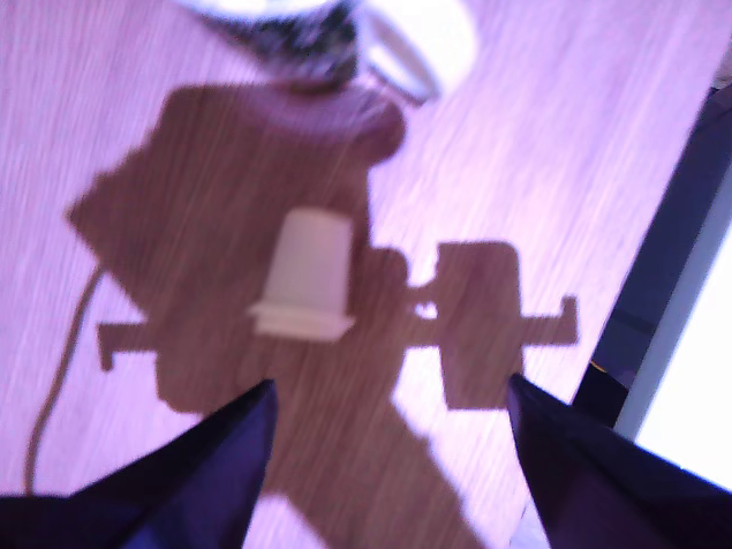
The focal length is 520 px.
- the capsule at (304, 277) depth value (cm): 20.6
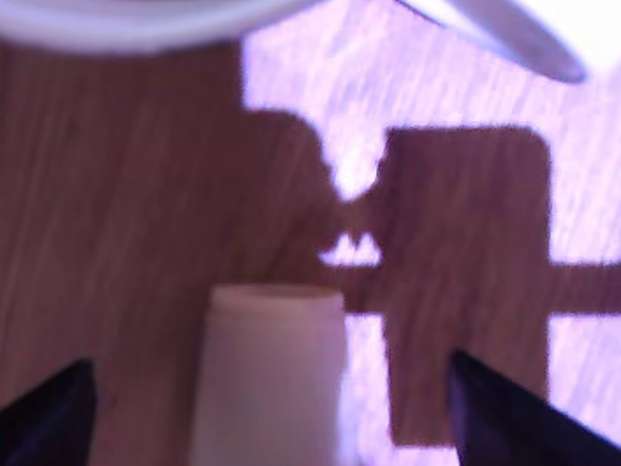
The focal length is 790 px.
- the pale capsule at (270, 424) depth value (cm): 13.4
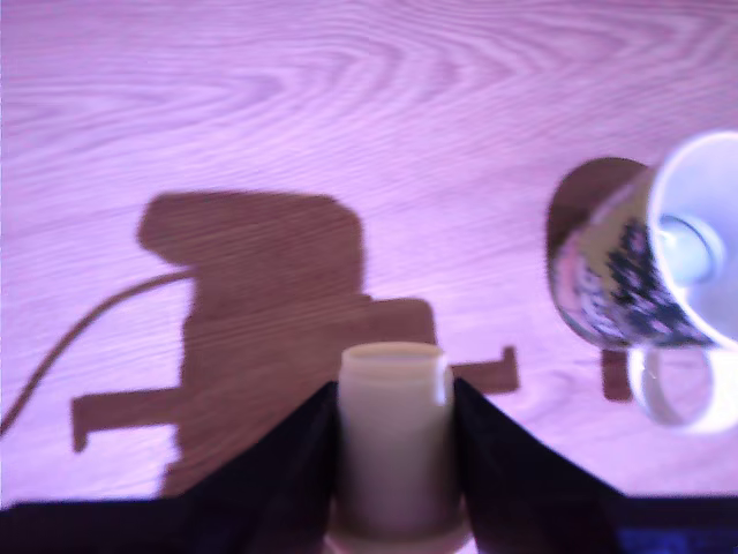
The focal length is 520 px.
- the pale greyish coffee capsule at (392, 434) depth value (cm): 10.4
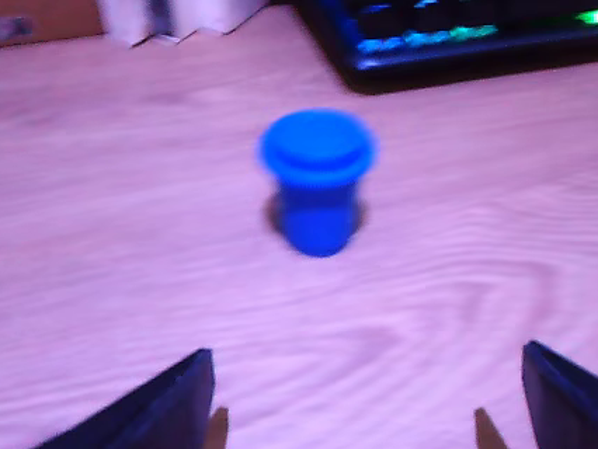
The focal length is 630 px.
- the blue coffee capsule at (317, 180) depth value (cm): 18.4
